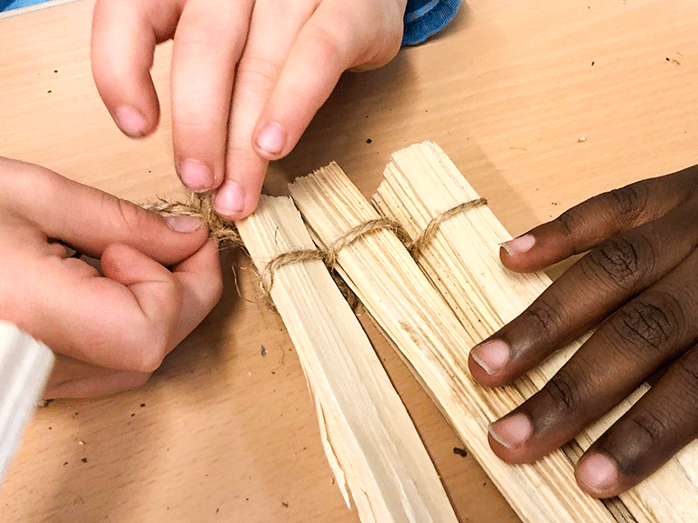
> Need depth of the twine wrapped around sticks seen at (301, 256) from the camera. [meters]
Somewhere near 0.221 m.
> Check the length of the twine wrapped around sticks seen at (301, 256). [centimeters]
I'd say 9.5 cm.
